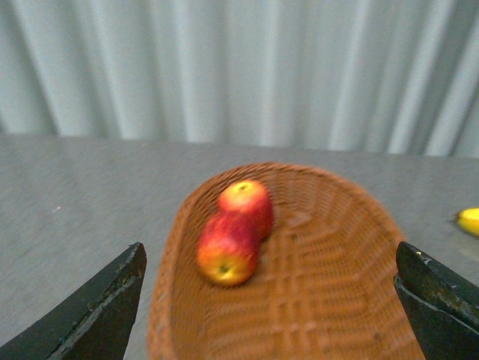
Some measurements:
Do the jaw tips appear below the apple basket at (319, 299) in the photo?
No.
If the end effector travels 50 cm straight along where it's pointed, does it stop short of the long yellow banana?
No
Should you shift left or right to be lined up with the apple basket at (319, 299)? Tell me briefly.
Right, I think.
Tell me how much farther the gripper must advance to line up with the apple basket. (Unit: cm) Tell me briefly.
11.7 cm more.
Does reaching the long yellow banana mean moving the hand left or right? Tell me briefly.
Right, I think.
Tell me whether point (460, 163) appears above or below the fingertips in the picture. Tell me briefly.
In the picture, point (460, 163) is above the fingertips.
